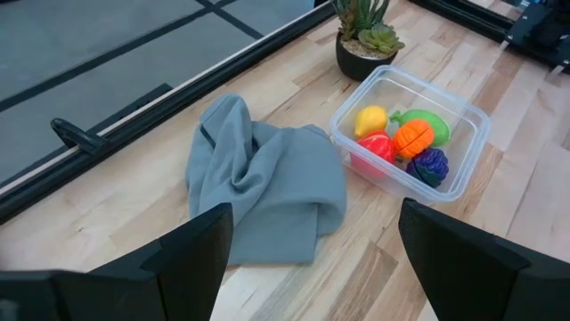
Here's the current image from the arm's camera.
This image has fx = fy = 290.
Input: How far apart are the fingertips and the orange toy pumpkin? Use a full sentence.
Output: The gap from the gripper tips to the orange toy pumpkin is around 29.9 cm.
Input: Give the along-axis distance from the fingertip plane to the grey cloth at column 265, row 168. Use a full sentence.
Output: In the pointing direction, the distance still to close between the jaws and the grey cloth is 18.6 cm.
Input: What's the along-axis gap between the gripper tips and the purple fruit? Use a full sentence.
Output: The approach depth from the fingertips to the purple fruit is about 23.3 cm.
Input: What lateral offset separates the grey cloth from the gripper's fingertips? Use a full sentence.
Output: The side-to-side move that centers the gripper on the grey cloth is 3.4 cm left.
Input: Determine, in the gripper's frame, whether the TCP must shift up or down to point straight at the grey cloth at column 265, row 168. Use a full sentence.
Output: For pointing at the grey cloth at column 265, row 168, the required vertical shift in gripper coordinates is down.
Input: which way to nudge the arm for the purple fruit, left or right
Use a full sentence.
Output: With the gripper as reference, the purple fruit sits to the right.
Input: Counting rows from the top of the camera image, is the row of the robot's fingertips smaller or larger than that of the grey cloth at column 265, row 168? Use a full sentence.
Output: The row number is larger for the robot's fingertips.
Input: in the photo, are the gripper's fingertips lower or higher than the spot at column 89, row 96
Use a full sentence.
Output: The gripper's fingertips are lower in the photo.
